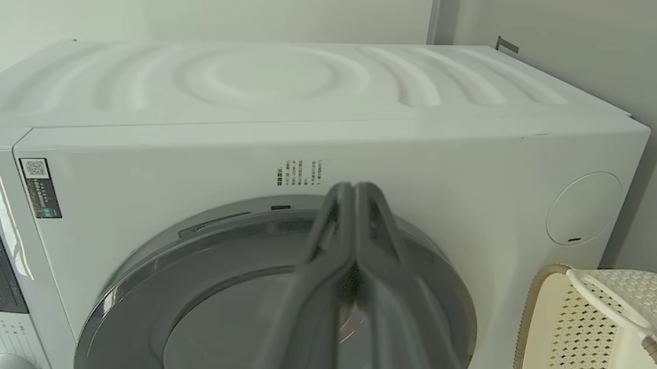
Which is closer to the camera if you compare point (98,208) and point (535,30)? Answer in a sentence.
Between point (98,208) and point (535,30), the lens is nearest to point (98,208).
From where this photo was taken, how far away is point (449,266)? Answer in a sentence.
From where the picture was taken, point (449,266) is about 19.1 inches away.
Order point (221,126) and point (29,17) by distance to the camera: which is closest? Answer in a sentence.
Looking at point (221,126) and point (29,17), what sits nearer the lens is point (221,126).
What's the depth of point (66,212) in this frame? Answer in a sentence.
The photo places point (66,212) at a depth of 17.7 inches.
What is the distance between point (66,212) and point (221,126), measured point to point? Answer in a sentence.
From point (66,212) to point (221,126) it is 7.2 inches.
